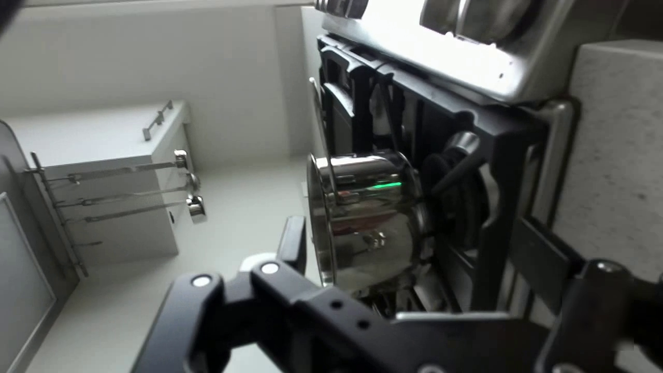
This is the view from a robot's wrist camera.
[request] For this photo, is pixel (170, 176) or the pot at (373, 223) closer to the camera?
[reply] the pot at (373, 223)
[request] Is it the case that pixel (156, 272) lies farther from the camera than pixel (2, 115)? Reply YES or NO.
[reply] NO
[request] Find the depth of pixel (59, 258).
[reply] 39 in
